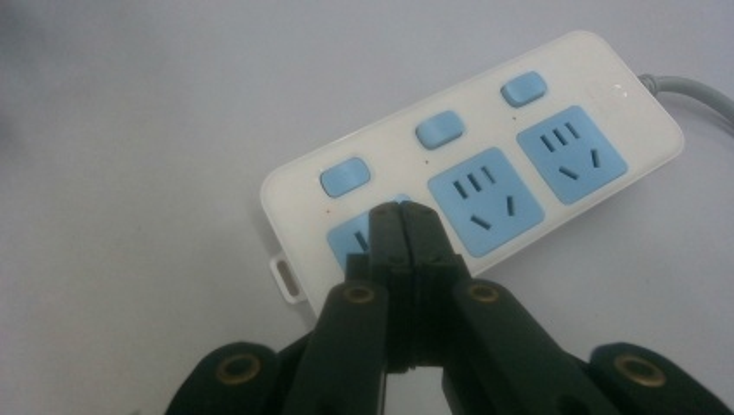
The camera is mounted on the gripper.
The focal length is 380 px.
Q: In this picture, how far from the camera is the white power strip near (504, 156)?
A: 148 millimeters.
